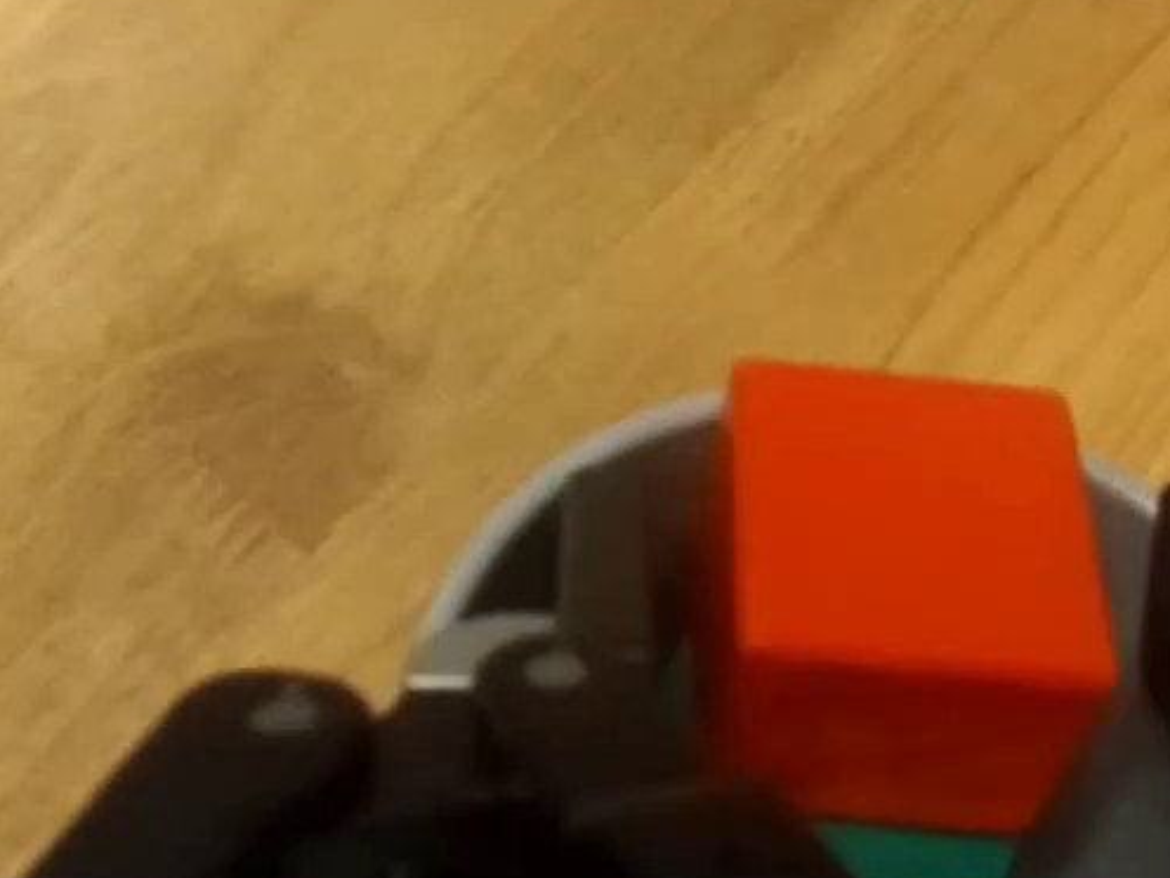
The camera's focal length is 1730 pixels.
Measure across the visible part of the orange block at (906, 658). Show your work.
Physical span ≈ 4.3 cm
Edges: (890, 825), (934, 381)
Span in pixels = sqrt((934 - 890)^2 + (825 - 381)^2) = 446 px
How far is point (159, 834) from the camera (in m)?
0.10
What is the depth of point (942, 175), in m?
0.24
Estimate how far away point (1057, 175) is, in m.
0.25
